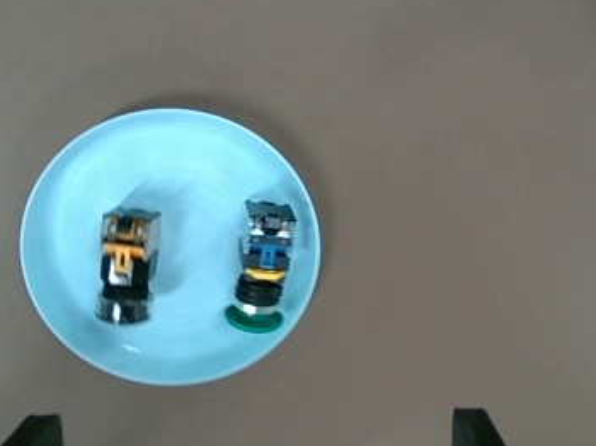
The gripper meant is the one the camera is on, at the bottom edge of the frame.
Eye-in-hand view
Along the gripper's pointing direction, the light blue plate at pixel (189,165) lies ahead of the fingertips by 25.8 centimeters.
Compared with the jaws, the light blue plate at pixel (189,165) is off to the left.
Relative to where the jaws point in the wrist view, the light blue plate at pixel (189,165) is 4.7 centimeters up.
